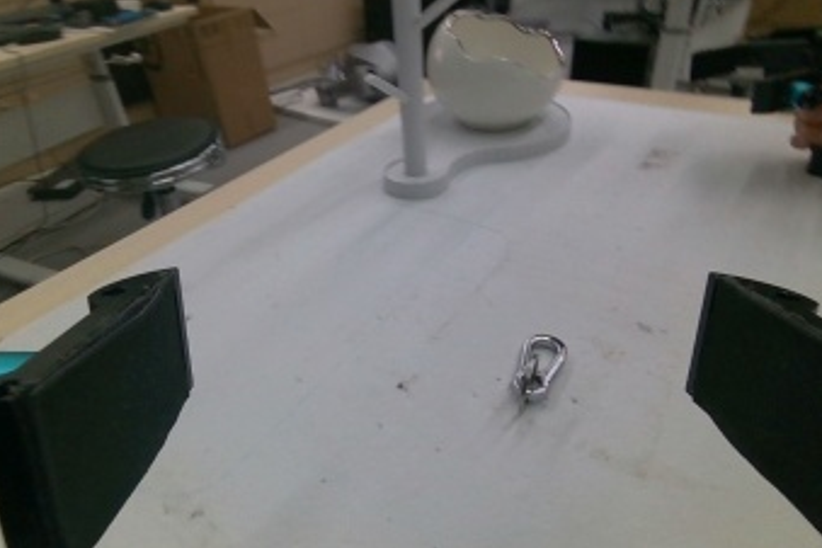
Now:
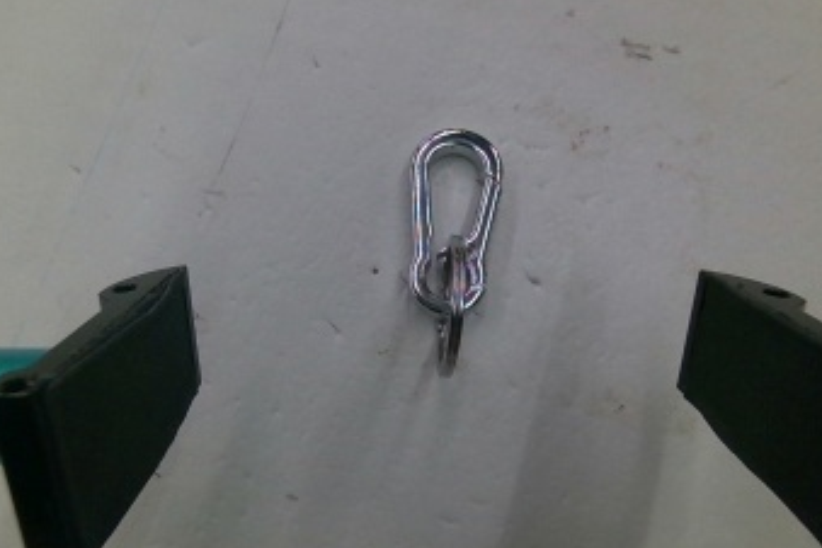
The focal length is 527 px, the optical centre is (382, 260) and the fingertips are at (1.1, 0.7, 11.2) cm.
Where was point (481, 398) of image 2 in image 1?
[537, 436]
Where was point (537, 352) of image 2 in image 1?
[569, 426]
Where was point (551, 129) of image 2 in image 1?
[595, 348]
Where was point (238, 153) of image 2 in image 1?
[449, 326]
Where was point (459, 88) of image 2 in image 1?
[553, 325]
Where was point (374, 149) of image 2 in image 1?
[508, 335]
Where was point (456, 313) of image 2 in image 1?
[531, 394]
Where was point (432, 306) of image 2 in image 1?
[522, 394]
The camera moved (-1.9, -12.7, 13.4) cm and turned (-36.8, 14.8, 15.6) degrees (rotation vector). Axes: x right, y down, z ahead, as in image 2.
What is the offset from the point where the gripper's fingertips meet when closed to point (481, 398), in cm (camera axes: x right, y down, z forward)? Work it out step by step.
In image 1: (537, 436)
Lens distortion: small
Without the rotation = (537, 436) rotated by (36.8, -14.8, -15.6) degrees = (388, 58)
Shift in y = 58 - 398 = -340 px
Pixels from centre = 58 - 260 = -202 px
Depth = (focal length * move down - pixels from centre * move ahead) / shift = (527 * (-12.7) - (-202) * 13.4) / (-340) = (-6692.9 - (-2706.8)) / (-340) = -3986.1 / (-340) = 11.7 cm
Right of the camera = (x - centre x) * depth / focal length = (481 - 382) * 11.7 / 527 = 2.2 cm
Down from the camera = (y - centre y) * depth / focal length = (398 - 260) * 11.7 / 527 = 3.1 cm
From the fingertips = (right, down, depth) - fingertips = (2.2, 3.1, 11.7) - (1.1, 0.7, 11.2) = (1.1, 2.4, 0.5) cm
Is that point where the fingertips would close? no
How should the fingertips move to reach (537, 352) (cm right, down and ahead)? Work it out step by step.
In image 1: (569, 426)
Lens distortion: small
Without the rotation = (569, 426) rotated by (36.8, -14.8, -15.6) degrees = (416, 40)
Shift in y = 40 - 352 = -312 px
Pixels from centre = 40 - 260 = -220 px
Depth = (focal length * move down - pixels from centre * move ahead) / shift = (527 * (-12.7) - (-220) * 13.4) / (-312) = (-6692.9 - (-2948)) / (-312) = -3744.9 / (-312) = 12.0 cm
Right of the camera = (x - centre x) * depth / focal length = (537 - 382) * 12.0 / 527 = 3.5 cm
Down from the camera = (y - centre y) * depth / focal length = (352 - 260) * 12.0 / 527 = 2.1 cm
From the fingertips = (right, down, depth) - fingertips = (3.5, 2.1, 12.0) - (1.1, 0.7, 11.2) = (2.4, 1.4, 0.8) cm
Is that point where the fingertips would close? maybe
